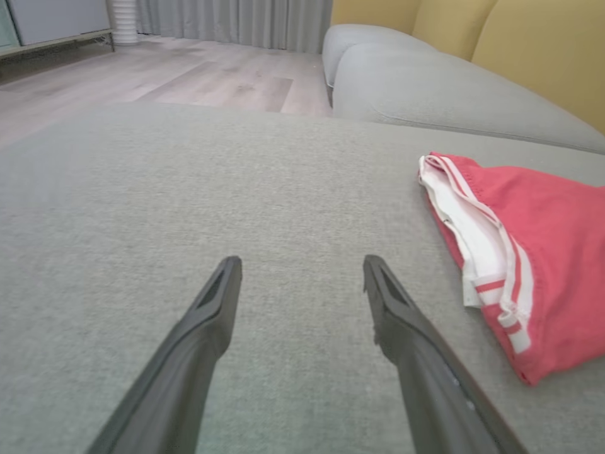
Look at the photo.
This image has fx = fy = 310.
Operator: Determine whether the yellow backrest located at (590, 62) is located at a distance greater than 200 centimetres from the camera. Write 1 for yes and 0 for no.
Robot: 0
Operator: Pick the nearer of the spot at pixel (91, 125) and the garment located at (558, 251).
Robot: The garment located at (558, 251)
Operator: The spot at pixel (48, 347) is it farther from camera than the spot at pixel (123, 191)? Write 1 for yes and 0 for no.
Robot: 0
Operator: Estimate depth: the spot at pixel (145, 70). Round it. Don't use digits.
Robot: Two hundred three centimetres
